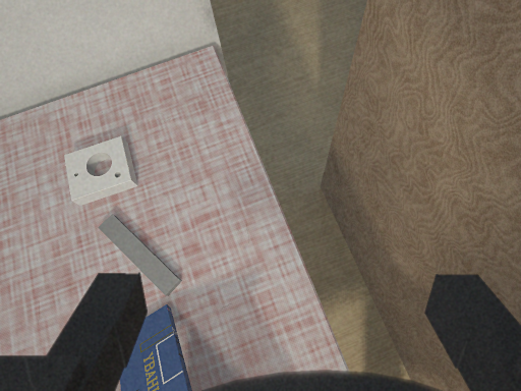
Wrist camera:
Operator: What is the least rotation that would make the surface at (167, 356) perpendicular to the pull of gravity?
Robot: 35 deg
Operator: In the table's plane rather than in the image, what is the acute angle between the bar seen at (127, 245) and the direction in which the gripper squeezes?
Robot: 41 deg
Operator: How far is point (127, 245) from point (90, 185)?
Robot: 3.0 inches
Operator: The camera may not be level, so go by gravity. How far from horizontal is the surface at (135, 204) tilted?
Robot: 0 deg
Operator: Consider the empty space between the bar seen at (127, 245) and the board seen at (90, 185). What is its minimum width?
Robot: 1.0 inches
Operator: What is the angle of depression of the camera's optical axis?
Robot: 70 deg
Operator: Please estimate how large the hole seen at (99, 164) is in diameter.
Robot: 1.1 inches
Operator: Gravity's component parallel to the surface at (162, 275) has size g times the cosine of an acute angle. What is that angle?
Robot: 90 deg
